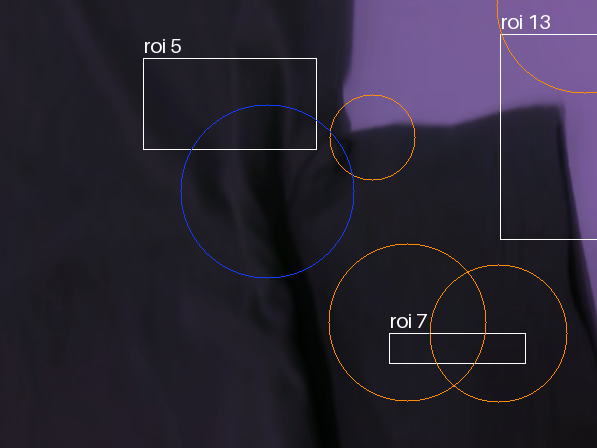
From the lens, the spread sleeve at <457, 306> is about 25.4 centimeters away.
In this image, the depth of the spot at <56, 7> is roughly 41.9 centimeters.
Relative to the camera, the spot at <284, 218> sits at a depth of 29.8 centimeters.
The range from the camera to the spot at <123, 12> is 38.1 centimeters.
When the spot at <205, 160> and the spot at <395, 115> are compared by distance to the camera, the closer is the spot at <395, 115>.
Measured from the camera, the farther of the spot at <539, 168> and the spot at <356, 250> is the spot at <356, 250>.
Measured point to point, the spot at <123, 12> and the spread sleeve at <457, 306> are 22.2 centimeters apart.
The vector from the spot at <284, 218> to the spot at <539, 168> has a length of 9.7 centimeters.
